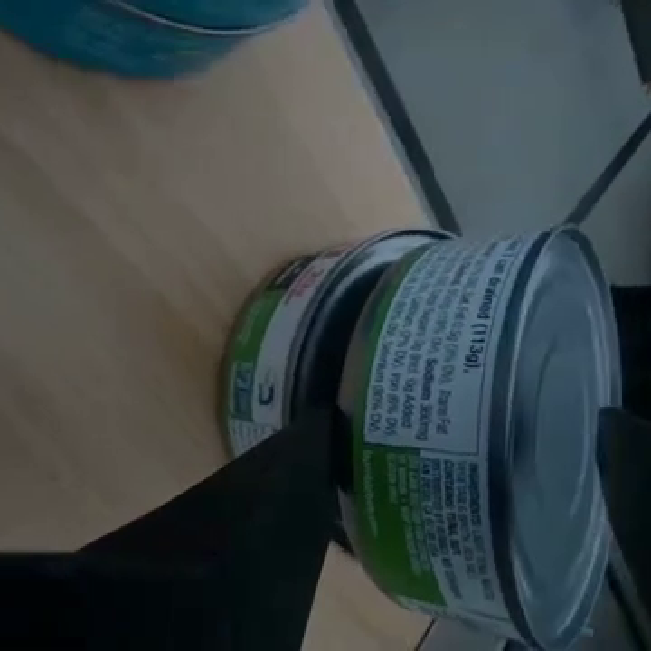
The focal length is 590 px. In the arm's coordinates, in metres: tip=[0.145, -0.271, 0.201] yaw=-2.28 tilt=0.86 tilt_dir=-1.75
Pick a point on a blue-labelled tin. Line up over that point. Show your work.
Blue-labelled tin: at (102, 35)
Where the gripper would land: (467, 428)
Error right in the picture ≈ -0.051 m
Error up in the picture ≈ 0.071 m
Picture right, in the arm's axes = (cos(yaw), sin(yaw)) = (cos(-2.28), sin(-2.28)) = (-0.651, -0.759)
Picture up, in the arm's axes = (-sin(yaw), cos(yaw)) = (0.759, -0.651)
Move = error right × picture right + error up × picture up = -0.051 × (-0.651, -0.759) + 0.071 × (0.759, -0.651) = (0.087, -0.008) m
Goal = tip + move = (0.145, -0.271) + (0.087, -0.008) = (0.232, -0.279) m
Length of the move = √(0.087² + (-0.008)²) = 0.087 m
Lined up already (within 0.02 m)? 0.087 ≥ 0.02, so no
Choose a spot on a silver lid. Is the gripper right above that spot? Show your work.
Silver lid: at (559, 386)
Where the gripper would land: (467, 428)
Error right in the picture ≈ 0.019 m
Error up in the picture ≈ 0.007 m
Picture right, in the arm's axes = (cos(yaw), sin(yaw)) = (cos(-2.28), sin(-2.28)) = (-0.651, -0.759)
Picture up, in the arm's axes = (-sin(yaw), cos(yaw)) = (0.759, -0.651)
Move = error right × picture right + error up × picture up = 0.019 × (-0.651, -0.759) + 0.007 × (0.759, -0.651) = (-0.007, -0.019) m
Goal = tip + move = (0.145, -0.271) + (-0.007, -0.019) = (0.138, -0.290) m
Length of the move = √((-0.007)² + (-0.019)²) = 0.02025 m
Lined up (within 0.02 m)? 0.02025 ≥ 0.02, so no
